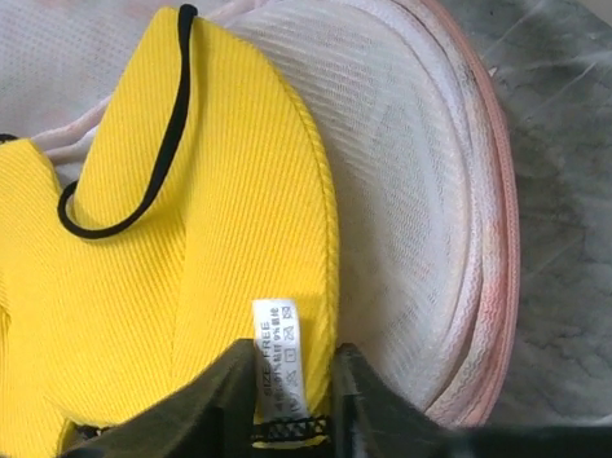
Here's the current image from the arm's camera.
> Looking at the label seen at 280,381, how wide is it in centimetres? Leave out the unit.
1.0
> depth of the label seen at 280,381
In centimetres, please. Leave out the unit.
13.4
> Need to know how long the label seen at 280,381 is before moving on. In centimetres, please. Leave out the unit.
2.8
